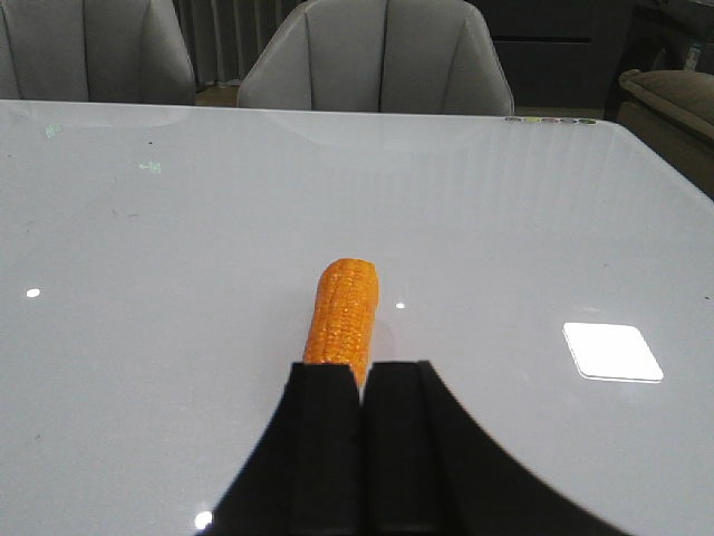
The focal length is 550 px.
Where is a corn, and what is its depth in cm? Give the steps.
Pixel: (343, 312)
Edge pixels: (314, 314), (374, 326)
Size in the image = √((374 - 314)² + (326 - 314)²) = 61 px
True size ≈ 4.1 cm
Distance from the camera = focal length × true size / size in the image = 550 × 4.1 / 61 = 37.0 cm
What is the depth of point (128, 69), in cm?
113.1
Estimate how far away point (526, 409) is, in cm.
33.6
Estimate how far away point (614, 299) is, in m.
0.441
